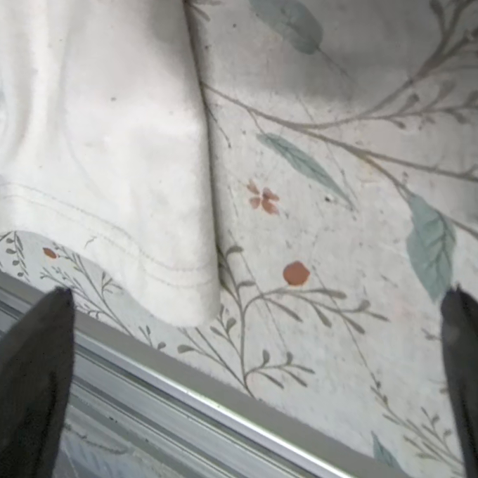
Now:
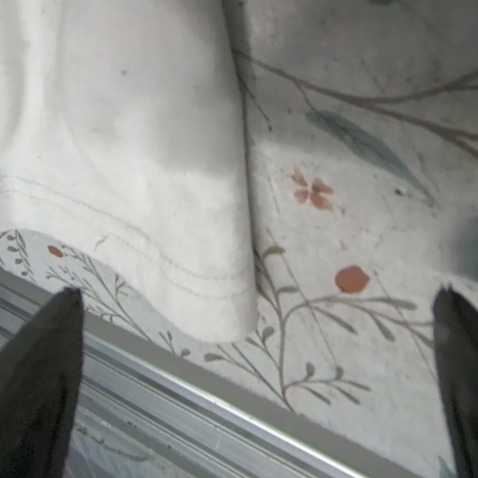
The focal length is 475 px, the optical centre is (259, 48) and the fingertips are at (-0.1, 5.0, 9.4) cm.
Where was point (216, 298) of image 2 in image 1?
[184, 287]
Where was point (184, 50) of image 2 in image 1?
[161, 83]
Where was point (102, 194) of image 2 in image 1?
[92, 199]
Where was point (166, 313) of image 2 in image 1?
[143, 302]
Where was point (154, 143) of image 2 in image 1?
[137, 156]
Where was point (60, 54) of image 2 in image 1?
[62, 82]
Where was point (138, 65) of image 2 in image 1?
[124, 93]
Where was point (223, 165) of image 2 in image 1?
[191, 175]
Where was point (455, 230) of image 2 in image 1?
[370, 230]
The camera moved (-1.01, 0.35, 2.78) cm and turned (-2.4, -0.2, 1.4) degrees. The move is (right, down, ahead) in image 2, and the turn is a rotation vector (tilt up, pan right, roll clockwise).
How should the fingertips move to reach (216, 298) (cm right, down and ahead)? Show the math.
Same point in image 1: (184, 287)
Lens distortion: small
Without the rotation = (184, 287) rotated by (2.4, 0.2, -1.4) degrees = (193, 264)
Shift in y = 264 - 298 = -34 px
Pixels from centre = 264 - 48 = 216 px
Depth = (focal length * move down - pixels from centre * move ahead) / shift = (475 * 0.35 - 216 * 2.78) / (-34) = (166.25 - 600.48) / (-34) = -434.23 / (-34) = 12.8 cm
Right of the camera: about -1.2 cm
Down from the camera: about 6.3 cm
Offset = (right, down, depth) - fingertips = (-1.2, 6.3, 12.8) - (-0.1, 5.0, 9.4) = (-1.1, 1.3, 3.4) cm
Is that point where the fingertips would close? no
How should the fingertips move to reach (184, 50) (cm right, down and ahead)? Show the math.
Same point in image 1: (161, 83)
Lens distortion: small
Without the rotation = (161, 83) rotated by (2.4, 0.2, -1.4) degrees = (164, 65)
Shift in x = 164 - 184 = -20 px
Pixels from centre = 164 - 259 = -95 px
Depth = (focal length * move right - pixels from centre * move ahead) / shift = (475 * (-1.01) - (-95) * 2.78) / (-20) = (-479.75 - (-264.1)) / (-20) = -215.65 / (-20) = 10.8 cm
Right of the camera = (x - centre x) * depth / focal length = (184 - 259) * 10.8 / 475 = -1.7 cm
Down from the camera = (y - centre y) * depth / focal length = (50 - 48) * 10.8 / 475 = 0.0 cm
Offset = (right, down, depth) - fingertips = (-1.7, 0.0, 10.8) - (-0.1, 5.0, 9.4) = (-1.6, -5.0, 1.4) cm
Is that point where the fingertips would close? no
